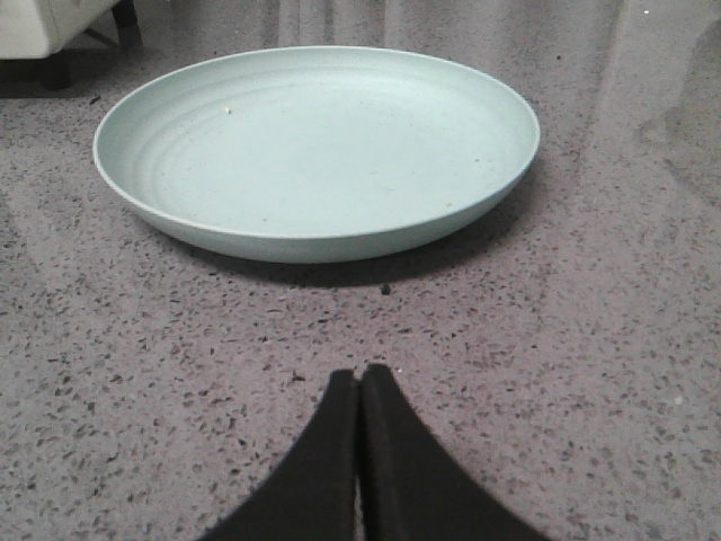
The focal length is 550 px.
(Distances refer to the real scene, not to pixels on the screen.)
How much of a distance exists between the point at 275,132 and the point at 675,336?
21.1cm

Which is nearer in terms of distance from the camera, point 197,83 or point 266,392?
point 266,392

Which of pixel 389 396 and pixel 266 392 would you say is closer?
pixel 389 396

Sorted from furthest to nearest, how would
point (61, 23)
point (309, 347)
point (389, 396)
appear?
point (61, 23) → point (309, 347) → point (389, 396)

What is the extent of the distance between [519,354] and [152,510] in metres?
0.12

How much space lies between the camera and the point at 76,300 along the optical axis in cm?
19.8

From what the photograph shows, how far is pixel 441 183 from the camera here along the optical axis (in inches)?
10.12

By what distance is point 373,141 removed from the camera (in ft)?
0.95

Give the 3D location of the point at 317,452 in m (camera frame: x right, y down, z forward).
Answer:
(-0.007, 0.028, 0.081)

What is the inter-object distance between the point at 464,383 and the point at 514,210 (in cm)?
10.3

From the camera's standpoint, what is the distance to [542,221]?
0.24m

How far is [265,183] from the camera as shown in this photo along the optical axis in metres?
0.26

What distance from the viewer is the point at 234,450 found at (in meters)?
0.15

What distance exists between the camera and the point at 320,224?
23.1 centimetres

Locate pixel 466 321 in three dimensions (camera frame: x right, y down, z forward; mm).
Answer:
(35, 22, 190)

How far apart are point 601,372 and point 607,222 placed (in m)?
0.09

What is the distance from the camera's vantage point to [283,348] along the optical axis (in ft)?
0.59

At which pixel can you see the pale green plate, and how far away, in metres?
[314,145], 0.286 metres
